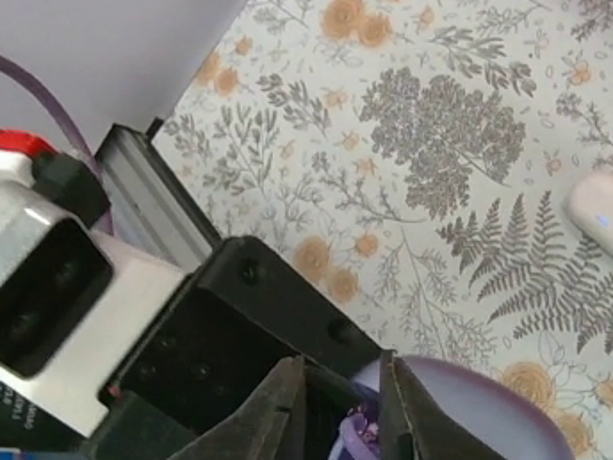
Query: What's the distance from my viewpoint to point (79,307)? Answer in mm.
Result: 211
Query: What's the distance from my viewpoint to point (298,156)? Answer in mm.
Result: 637
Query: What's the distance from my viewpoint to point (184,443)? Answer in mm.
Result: 192
